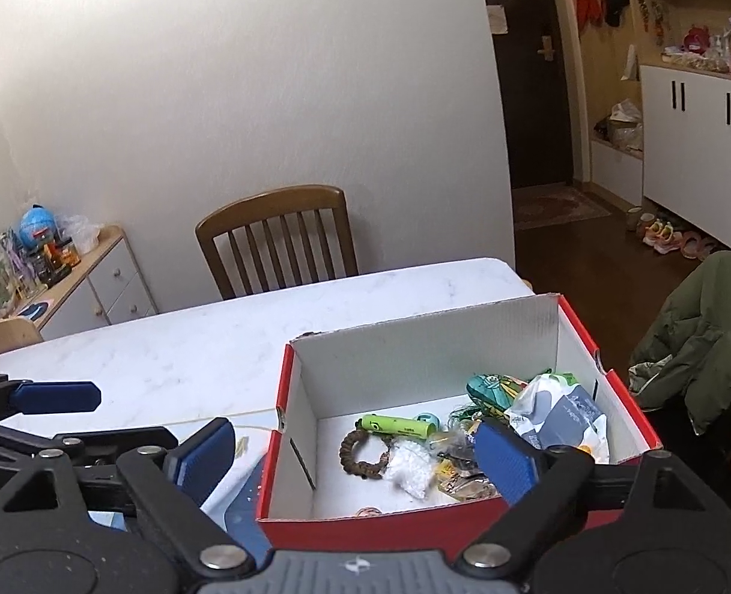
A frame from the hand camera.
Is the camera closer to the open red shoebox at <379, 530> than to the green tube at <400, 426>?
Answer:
yes
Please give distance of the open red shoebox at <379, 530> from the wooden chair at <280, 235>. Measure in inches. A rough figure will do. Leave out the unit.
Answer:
46
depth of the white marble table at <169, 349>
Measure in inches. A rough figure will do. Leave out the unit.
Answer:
27
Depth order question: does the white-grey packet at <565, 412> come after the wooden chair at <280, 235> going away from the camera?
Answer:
no
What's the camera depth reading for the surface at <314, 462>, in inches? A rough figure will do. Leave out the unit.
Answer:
17
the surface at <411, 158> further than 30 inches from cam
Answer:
yes
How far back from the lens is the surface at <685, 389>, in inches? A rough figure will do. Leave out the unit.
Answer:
26
